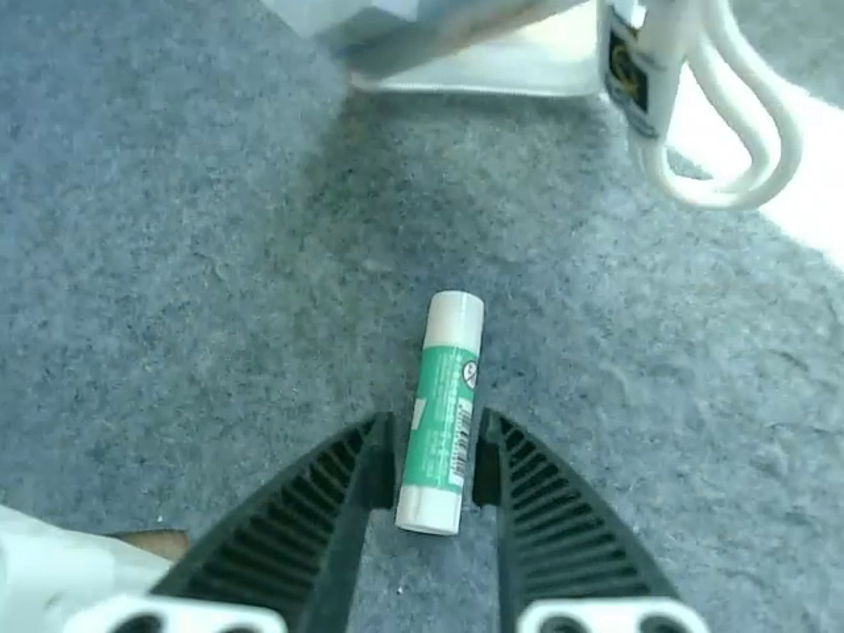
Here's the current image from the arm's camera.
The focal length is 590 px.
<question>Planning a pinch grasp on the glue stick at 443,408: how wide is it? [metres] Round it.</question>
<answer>0.02</answer>
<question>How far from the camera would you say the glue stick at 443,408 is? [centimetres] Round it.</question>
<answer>19</answer>
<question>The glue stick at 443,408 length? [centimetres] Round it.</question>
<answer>8</answer>
